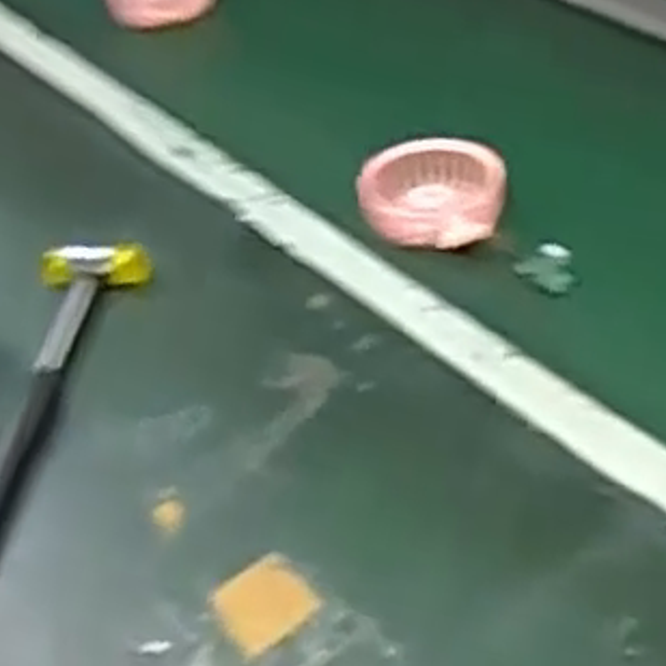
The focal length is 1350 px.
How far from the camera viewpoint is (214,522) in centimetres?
68.8

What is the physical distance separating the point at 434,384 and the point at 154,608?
193 mm

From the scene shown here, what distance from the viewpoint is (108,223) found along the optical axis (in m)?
0.88

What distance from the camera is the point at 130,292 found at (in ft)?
2.71

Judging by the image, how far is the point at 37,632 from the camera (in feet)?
2.15

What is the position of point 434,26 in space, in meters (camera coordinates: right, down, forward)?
(0.083, -0.251, 1.105)

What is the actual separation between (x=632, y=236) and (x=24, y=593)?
0.43 metres

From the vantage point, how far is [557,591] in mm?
619

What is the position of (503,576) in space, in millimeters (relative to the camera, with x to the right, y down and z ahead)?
(79, 113, 629)

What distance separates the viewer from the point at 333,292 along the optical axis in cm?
80.8

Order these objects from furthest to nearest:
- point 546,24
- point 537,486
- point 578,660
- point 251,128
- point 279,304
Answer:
point 546,24
point 251,128
point 279,304
point 537,486
point 578,660

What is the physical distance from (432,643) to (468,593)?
0.03 metres

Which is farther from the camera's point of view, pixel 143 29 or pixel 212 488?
pixel 143 29

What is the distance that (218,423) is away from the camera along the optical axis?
73.9 cm

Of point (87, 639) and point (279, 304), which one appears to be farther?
point (279, 304)

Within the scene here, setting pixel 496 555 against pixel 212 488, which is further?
pixel 212 488

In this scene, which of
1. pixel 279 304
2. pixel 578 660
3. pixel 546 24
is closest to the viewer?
pixel 578 660

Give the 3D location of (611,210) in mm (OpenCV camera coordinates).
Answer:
(179, -79, 865)

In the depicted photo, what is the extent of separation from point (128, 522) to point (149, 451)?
47mm

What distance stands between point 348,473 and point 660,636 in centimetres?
18.0

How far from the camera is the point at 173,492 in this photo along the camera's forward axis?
0.71 metres

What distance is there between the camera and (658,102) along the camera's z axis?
97.2 centimetres

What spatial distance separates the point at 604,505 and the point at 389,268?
23.9 centimetres
